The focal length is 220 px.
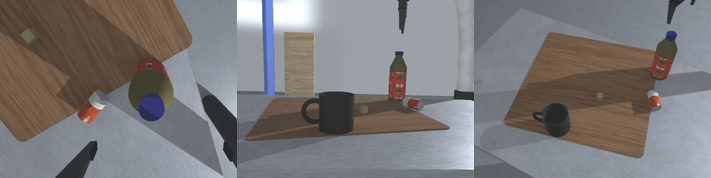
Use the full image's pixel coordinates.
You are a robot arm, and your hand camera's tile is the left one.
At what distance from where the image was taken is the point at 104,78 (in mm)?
440

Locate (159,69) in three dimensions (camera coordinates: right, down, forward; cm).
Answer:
(6.0, -2.9, 31.8)

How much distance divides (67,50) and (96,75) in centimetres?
7.3

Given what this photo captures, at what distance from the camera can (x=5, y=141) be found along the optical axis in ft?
1.68

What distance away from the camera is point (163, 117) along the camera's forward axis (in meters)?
0.45

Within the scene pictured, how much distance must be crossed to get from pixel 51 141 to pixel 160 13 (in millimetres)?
352

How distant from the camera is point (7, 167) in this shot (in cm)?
53.1

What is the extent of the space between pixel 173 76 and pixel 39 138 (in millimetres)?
318

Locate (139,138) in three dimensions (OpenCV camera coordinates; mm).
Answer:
(45, 105, 470)

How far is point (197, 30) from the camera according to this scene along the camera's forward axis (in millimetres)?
1011

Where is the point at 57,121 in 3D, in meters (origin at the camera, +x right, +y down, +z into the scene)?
(-0.128, 0.069, 0.480)

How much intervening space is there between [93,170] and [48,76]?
230 millimetres

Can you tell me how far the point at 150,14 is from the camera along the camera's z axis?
1.294ft

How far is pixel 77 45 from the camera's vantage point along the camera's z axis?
42.9cm

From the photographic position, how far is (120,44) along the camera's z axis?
16.43 inches

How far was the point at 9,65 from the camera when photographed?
1.502 feet

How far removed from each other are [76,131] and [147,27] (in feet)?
0.86
